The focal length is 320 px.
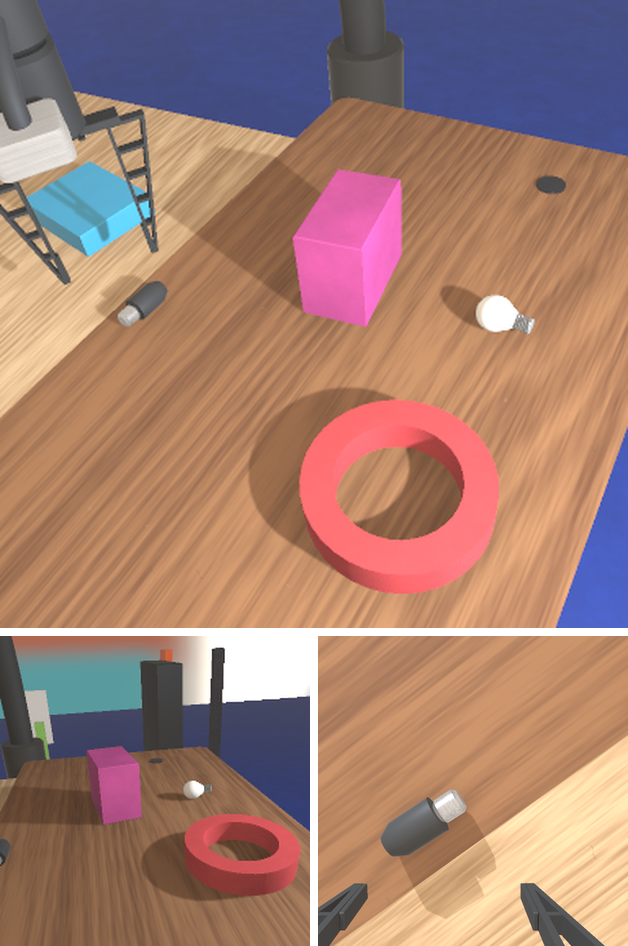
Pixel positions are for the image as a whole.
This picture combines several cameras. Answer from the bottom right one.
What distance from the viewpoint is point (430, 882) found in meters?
0.172

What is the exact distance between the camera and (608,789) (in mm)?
167

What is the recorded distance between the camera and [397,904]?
0.173m

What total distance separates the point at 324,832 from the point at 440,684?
100 millimetres

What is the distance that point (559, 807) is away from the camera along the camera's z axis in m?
0.168

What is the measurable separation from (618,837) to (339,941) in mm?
161

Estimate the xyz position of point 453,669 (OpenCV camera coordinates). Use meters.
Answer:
(-0.010, -0.062, 0.163)

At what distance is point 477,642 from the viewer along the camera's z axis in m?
0.162

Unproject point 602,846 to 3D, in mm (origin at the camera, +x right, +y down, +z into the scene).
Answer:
(67, 29, 169)

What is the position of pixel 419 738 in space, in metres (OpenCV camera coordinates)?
(-0.028, -0.027, 0.166)

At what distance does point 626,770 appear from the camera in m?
0.166

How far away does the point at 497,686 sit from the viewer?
163 millimetres

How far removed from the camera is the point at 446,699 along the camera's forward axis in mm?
164

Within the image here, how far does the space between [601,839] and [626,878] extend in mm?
25

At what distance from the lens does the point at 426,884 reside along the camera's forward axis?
0.565 ft
